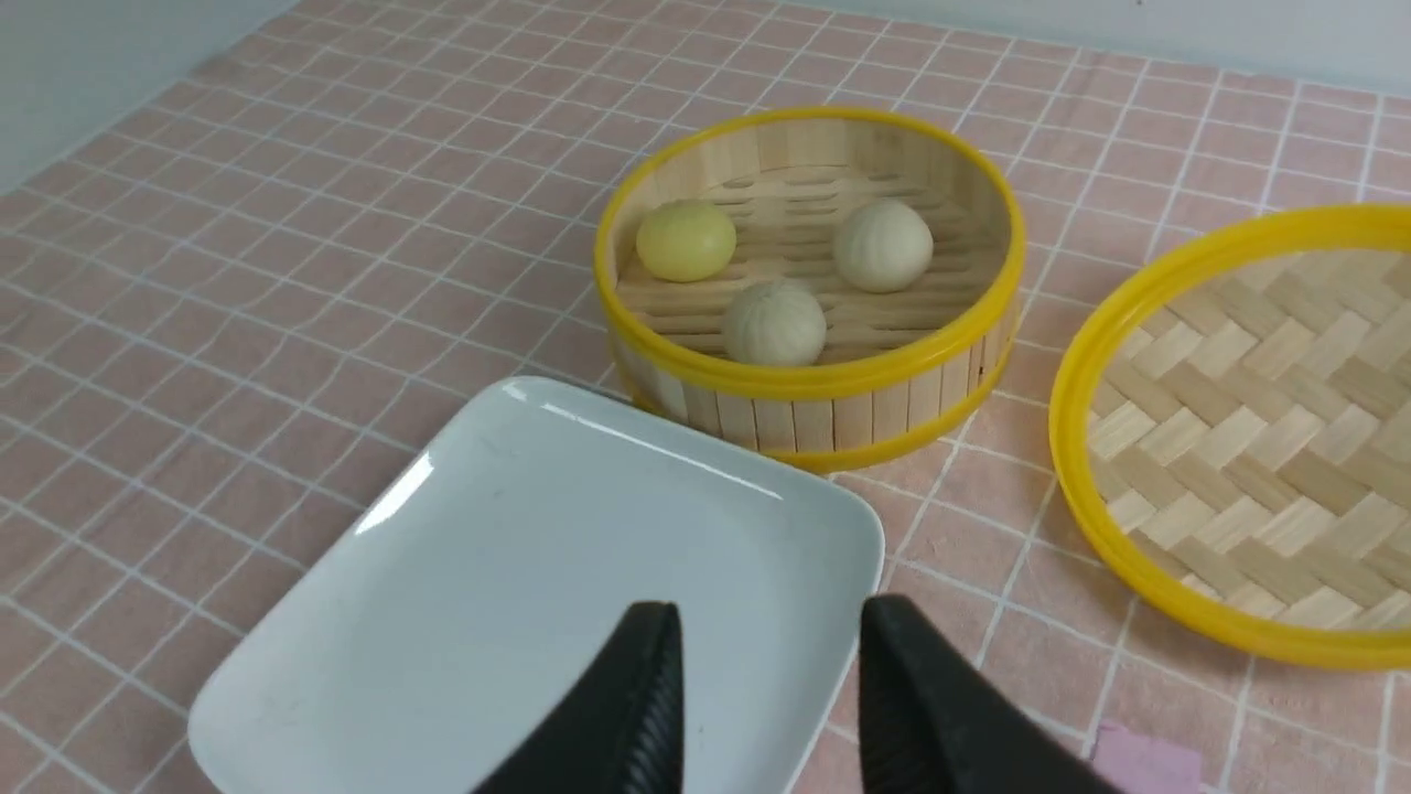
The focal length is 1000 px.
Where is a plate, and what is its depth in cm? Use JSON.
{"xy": [570, 508], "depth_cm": 49.1}
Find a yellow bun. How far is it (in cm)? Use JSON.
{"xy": [688, 229], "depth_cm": 53.9}
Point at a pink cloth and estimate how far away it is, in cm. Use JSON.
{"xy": [1133, 753], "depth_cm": 35.2}
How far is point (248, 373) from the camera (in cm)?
59.9
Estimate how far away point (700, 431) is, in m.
0.493
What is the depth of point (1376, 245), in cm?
46.8
